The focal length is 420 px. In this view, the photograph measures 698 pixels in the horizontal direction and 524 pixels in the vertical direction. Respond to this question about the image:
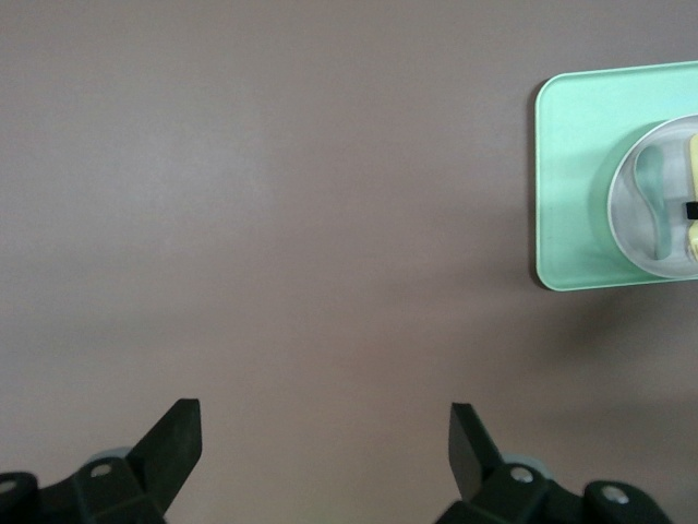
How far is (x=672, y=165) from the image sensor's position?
520 millimetres

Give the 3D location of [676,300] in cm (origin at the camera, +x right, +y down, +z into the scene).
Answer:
(43.3, 4.5, 55.9)

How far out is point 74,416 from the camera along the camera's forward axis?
0.590 meters

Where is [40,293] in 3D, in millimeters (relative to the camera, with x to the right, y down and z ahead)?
(-413, 35, 555)

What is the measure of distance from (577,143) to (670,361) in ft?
1.079

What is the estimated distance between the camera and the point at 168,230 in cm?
54.0

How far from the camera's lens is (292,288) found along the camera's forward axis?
1.821 ft

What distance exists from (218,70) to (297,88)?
96 mm

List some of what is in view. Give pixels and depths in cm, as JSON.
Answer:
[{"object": "plate", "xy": [633, 207], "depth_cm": 52.4}, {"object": "tray", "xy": [578, 164], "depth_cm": 52.4}]

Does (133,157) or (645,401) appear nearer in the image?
(133,157)

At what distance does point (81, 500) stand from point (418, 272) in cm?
48.2

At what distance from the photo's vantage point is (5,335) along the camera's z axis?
22.28 inches

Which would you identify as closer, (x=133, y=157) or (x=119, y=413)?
(x=133, y=157)

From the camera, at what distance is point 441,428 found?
59.2 centimetres

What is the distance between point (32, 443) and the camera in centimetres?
59.8

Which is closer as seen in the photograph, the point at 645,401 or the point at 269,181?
the point at 269,181

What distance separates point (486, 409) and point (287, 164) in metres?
0.428

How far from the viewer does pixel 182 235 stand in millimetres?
541
